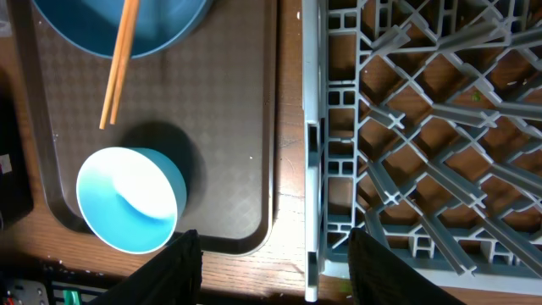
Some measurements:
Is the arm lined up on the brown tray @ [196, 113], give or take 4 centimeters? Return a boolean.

False

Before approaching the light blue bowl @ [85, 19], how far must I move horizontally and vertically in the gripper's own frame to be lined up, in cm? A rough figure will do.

19 centimeters to the left / 8 centimeters up.

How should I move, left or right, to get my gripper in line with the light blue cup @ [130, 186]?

Left.

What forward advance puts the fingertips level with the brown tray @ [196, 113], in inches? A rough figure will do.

9 inches.

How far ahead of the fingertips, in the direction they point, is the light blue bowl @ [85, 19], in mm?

234 millimeters.

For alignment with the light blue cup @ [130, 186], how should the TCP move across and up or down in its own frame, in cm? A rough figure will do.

17 centimeters to the left / 11 centimeters down.

